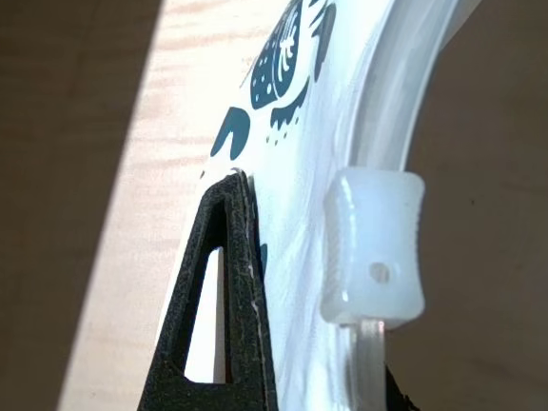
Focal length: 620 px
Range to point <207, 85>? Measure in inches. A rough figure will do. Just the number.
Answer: 11
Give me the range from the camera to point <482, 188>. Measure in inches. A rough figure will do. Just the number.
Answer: 9
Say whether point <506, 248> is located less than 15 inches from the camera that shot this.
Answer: yes
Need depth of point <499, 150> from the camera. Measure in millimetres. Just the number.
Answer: 225
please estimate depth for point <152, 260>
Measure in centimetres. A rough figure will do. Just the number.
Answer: 27
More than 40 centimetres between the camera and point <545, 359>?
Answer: no
